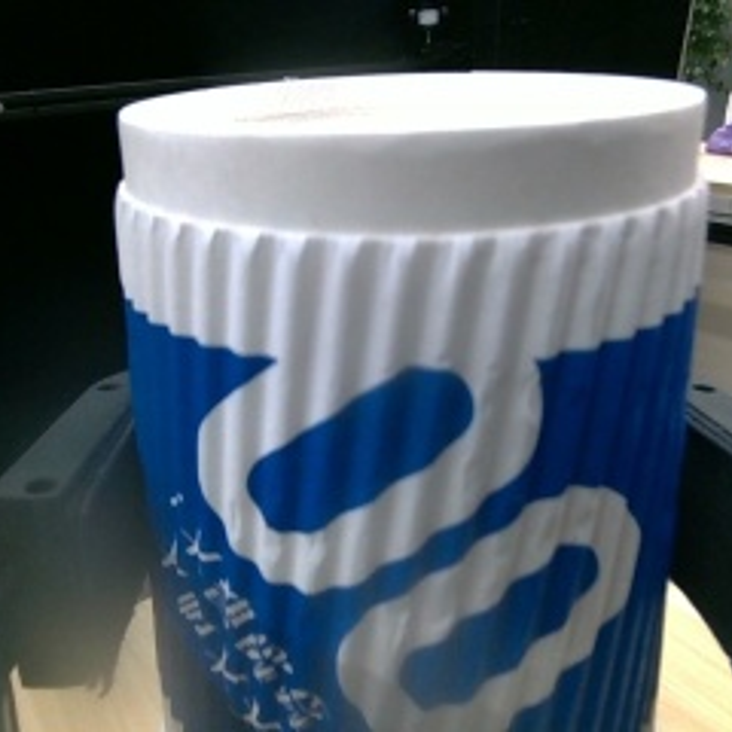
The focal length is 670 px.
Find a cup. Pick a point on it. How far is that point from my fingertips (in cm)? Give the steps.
Where the fingertips would meet: pixel (389, 403), depth ≈ 11.2 cm
Cup: pixel (413, 236), depth ≈ 5.0 cm
Ahead = object depth - fingertip depth = 5.0 - 11.2 = -6.2 cm
Right of the fingertips ≈ -0.3 cm
Down from the fingertips ≈ -1.6 cm
Distance = √(ahead² + right² + down²) = √((-6.2)² + (-0.3)² + (-1.6)²) = 6.4 cm
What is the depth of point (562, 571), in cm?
6.1
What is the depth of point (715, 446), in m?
0.08
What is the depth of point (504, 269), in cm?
5.1
